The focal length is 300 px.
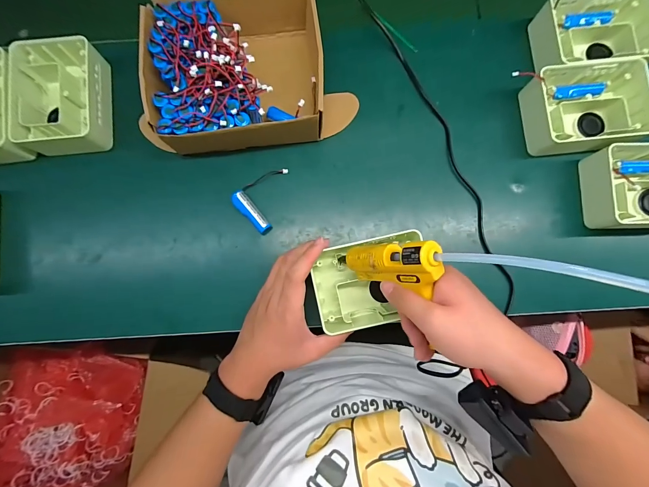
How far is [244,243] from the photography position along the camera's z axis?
42.0 cm

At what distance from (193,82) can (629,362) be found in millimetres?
1159

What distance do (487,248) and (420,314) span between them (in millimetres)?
207

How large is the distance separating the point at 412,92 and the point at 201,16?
0.973 ft

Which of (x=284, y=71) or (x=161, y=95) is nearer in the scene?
(x=161, y=95)

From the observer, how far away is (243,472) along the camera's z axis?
40.3 cm

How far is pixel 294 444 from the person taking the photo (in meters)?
0.357

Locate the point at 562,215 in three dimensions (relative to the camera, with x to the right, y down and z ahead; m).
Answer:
(0.342, -0.040, 0.441)

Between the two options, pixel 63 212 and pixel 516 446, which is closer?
pixel 516 446

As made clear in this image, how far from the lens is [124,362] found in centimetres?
77.1

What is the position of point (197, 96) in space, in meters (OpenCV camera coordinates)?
(-0.154, -0.177, 0.365)

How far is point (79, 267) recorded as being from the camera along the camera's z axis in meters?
0.408

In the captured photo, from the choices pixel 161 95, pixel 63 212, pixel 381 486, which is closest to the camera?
pixel 381 486

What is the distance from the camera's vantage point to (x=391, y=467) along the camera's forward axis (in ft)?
1.032

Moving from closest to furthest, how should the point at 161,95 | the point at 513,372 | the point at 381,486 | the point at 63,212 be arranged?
the point at 513,372 → the point at 381,486 → the point at 161,95 → the point at 63,212

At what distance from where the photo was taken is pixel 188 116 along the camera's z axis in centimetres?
36.7

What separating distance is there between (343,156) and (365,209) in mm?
83

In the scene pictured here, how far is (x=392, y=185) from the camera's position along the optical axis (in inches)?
16.99

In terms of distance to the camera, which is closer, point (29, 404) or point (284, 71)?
point (284, 71)

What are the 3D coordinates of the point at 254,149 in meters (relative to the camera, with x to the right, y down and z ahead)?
(-0.100, -0.135, 0.433)

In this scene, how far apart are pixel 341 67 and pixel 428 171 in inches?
8.09

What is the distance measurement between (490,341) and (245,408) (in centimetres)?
27.3

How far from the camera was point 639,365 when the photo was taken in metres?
0.802
